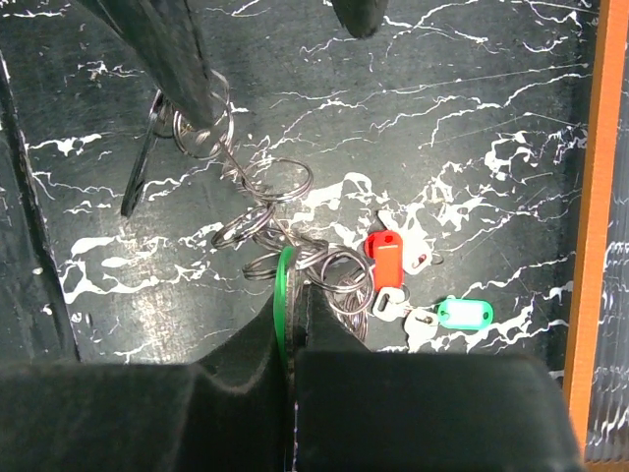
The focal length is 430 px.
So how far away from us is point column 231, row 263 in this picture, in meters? 0.290 meters, roughly.
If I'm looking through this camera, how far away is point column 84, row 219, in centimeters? Its depth is about 27.3 centimeters.
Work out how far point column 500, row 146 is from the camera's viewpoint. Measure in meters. Around 0.323 meters.
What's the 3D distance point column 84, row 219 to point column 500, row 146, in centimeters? Around 29.9 centimeters, point to point.
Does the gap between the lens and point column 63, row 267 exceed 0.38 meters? no
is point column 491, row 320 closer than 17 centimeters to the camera no
